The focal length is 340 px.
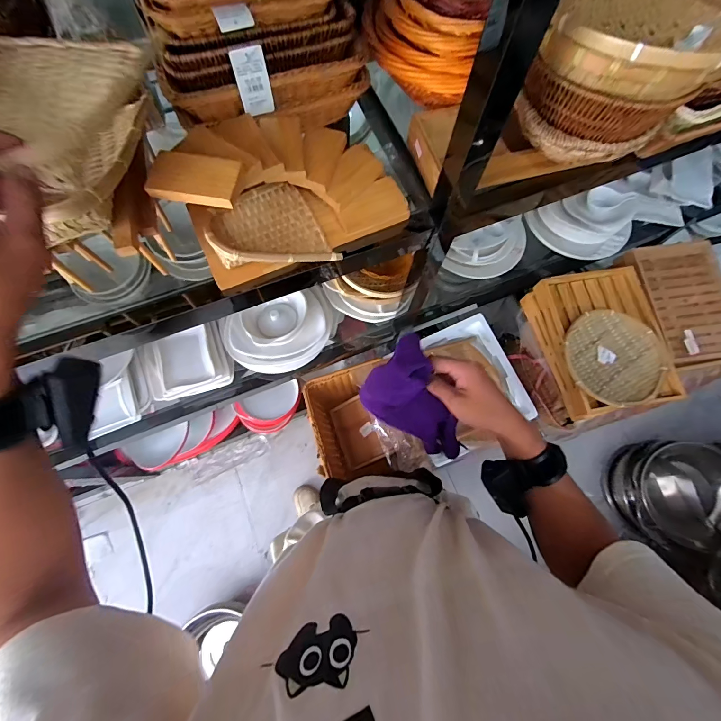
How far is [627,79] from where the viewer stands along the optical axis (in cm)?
35.7

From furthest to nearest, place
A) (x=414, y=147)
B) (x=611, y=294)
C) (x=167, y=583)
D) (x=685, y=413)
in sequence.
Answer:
1. (x=685, y=413)
2. (x=167, y=583)
3. (x=611, y=294)
4. (x=414, y=147)

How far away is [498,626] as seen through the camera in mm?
215

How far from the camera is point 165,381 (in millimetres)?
824

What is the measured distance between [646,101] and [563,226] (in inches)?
26.67

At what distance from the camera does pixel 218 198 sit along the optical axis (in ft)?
1.238

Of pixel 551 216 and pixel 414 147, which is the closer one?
pixel 414 147

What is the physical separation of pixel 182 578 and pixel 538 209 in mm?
1701

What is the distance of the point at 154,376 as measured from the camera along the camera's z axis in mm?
855

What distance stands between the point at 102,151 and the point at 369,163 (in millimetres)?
337

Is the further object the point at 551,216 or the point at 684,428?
the point at 684,428

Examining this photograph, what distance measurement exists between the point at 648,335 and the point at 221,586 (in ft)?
5.145

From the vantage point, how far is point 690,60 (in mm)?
333

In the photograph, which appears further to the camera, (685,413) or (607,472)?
(685,413)

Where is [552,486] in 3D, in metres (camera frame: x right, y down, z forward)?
(0.214, 0.141, 0.377)

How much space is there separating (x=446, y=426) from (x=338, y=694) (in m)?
0.309

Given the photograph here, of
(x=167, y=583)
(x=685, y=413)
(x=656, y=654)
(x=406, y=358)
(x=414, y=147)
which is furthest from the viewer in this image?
(x=685, y=413)

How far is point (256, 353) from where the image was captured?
2.700 ft

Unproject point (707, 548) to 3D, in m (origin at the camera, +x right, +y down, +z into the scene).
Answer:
(1.165, 0.632, 1.138)

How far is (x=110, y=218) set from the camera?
14.22 inches

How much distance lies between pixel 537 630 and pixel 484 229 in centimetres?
86.0

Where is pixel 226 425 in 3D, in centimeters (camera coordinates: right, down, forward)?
(-51.1, 24.6, 128.9)

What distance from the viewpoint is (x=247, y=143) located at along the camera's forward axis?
45.2 cm
